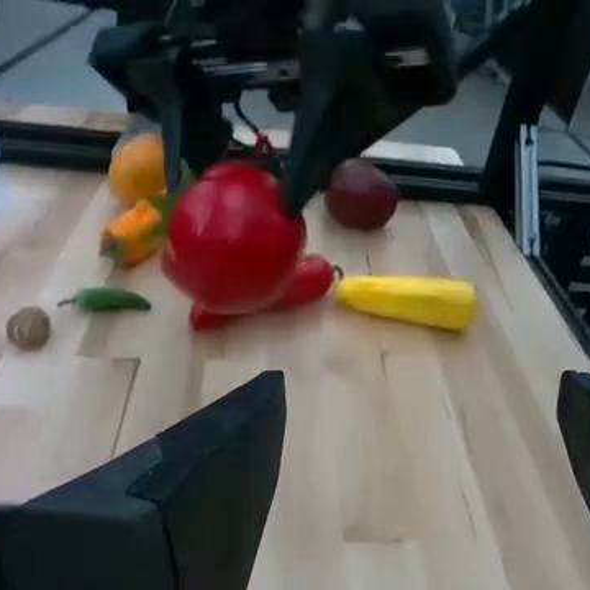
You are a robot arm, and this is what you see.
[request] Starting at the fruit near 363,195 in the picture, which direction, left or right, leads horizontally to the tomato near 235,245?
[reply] Left
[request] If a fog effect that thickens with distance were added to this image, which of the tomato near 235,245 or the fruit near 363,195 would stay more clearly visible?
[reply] The tomato
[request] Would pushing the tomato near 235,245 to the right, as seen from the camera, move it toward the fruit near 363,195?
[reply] Yes
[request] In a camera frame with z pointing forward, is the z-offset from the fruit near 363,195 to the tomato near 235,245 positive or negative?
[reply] Negative
